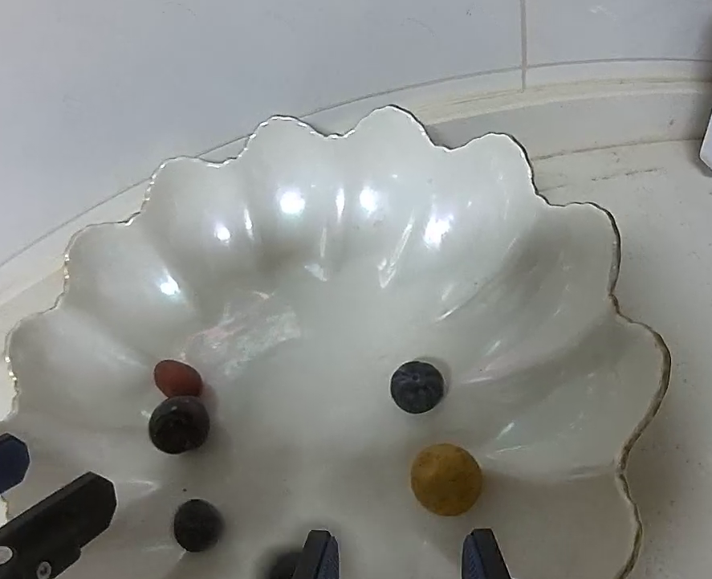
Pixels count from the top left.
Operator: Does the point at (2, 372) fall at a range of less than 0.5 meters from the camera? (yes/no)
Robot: yes
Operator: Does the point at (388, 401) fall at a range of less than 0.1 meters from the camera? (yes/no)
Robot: no
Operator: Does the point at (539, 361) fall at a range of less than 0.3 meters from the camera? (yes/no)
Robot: yes
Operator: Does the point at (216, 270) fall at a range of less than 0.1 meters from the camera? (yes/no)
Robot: no
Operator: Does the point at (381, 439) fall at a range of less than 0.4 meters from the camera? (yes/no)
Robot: yes
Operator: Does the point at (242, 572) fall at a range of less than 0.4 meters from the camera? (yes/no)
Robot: yes
